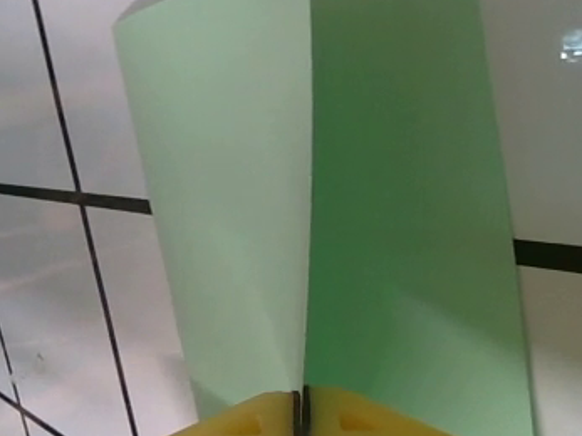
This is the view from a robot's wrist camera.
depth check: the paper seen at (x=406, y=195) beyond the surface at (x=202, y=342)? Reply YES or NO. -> NO
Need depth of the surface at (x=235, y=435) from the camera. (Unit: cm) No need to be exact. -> Seen from the camera, the surface at (x=235, y=435) lies at a depth of 8 cm.
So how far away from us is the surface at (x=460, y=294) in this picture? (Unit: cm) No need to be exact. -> From where the picture was taken, the surface at (x=460, y=294) is about 11 cm away.
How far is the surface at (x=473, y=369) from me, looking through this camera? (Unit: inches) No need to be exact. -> The surface at (x=473, y=369) lies at roughly 4 in from the camera.
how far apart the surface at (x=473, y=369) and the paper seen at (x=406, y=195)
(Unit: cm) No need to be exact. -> In the real scene, the surface at (x=473, y=369) and the paper seen at (x=406, y=195) are separated by 3 cm, point to point.
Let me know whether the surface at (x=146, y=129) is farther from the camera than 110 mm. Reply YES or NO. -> YES
